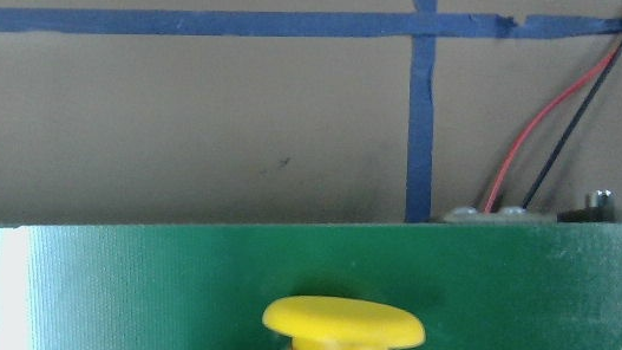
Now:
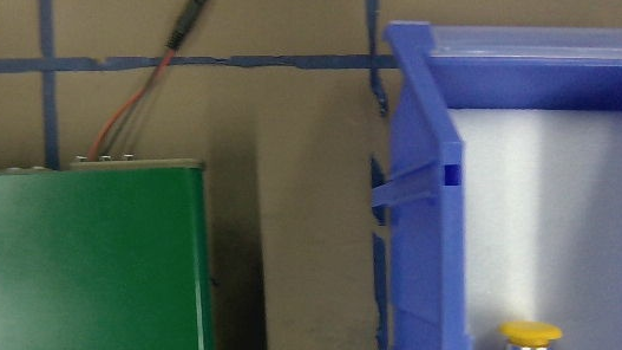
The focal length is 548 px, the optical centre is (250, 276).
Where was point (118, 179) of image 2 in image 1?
out of view
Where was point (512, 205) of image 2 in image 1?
out of view
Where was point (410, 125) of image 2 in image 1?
out of view
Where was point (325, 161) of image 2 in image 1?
out of view
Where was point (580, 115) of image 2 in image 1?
out of view
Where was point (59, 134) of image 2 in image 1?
[435, 146]
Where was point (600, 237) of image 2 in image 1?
out of view
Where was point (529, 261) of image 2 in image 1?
out of view
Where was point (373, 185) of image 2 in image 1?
out of view
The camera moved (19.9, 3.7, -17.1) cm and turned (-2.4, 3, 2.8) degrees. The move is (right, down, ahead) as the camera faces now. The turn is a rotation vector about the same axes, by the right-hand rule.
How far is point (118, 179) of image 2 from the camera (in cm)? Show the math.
Match in image 1: out of view, so can't triangulate
Depth by eye ~ 33.0 cm
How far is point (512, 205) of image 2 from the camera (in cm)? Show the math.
Match in image 1: out of view, so can't triangulate
Depth by eye ~ 37.7 cm
